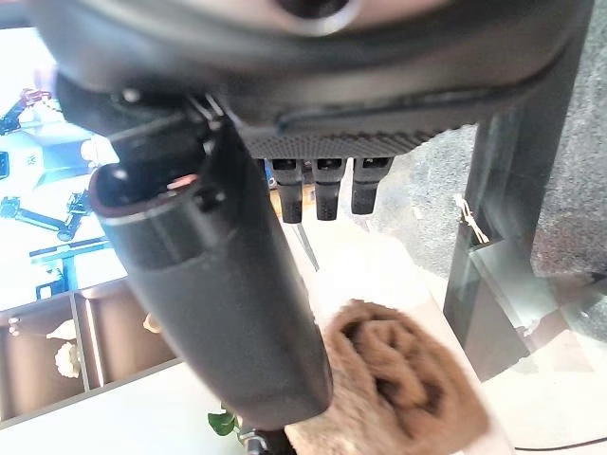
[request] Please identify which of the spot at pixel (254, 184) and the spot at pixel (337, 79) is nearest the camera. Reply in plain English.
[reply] It looks like the spot at pixel (337, 79) is nearer.
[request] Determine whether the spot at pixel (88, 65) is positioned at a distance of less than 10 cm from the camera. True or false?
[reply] True.
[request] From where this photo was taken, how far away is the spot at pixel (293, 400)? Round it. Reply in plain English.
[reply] Estimated at 10 cm.
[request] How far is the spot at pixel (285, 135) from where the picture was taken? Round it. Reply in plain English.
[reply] Approximately 7 cm.
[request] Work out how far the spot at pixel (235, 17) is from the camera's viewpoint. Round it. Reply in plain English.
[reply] Maybe 4 cm.
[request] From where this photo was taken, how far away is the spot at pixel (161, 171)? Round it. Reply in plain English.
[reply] Depth: 6 cm.
